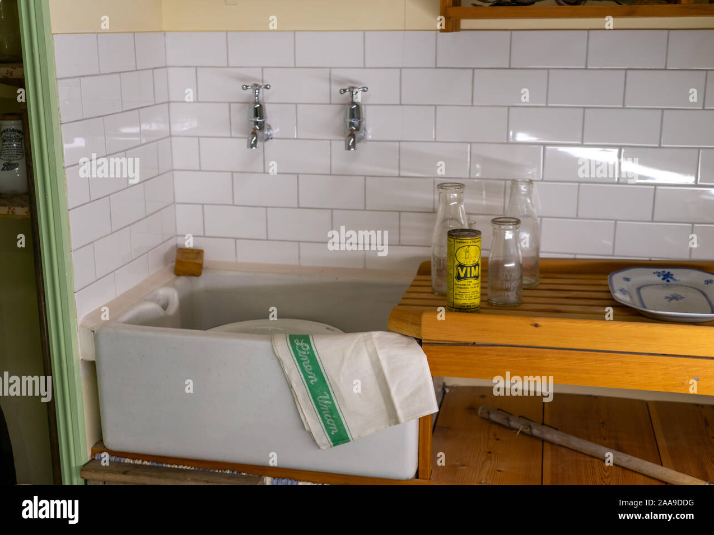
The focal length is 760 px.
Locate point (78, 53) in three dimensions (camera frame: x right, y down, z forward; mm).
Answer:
(-642, -494, 1754)

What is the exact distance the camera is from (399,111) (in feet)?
6.90

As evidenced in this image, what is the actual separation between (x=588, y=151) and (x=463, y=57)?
1.37 feet

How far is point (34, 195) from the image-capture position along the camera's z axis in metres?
1.74

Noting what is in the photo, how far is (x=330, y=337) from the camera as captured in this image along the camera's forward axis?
5.41 feet

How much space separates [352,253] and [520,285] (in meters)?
0.62

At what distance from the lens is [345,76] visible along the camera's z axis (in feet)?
6.92

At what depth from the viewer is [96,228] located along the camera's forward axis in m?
1.87

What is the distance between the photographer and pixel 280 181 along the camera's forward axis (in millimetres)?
2227

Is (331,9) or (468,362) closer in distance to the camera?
(468,362)

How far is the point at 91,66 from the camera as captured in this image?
1804 millimetres

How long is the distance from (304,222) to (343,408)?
746 mm

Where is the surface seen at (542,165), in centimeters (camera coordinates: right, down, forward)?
(50, -28, 205)

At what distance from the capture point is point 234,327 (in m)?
2.08

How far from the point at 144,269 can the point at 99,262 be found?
244 mm

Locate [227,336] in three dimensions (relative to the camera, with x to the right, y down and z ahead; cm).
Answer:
(-29, 15, 171)

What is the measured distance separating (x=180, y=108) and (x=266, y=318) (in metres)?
0.67

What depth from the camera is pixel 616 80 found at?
6.44 ft

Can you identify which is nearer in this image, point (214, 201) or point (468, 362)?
point (468, 362)

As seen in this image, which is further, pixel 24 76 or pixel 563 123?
pixel 563 123

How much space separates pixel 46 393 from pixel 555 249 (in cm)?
138
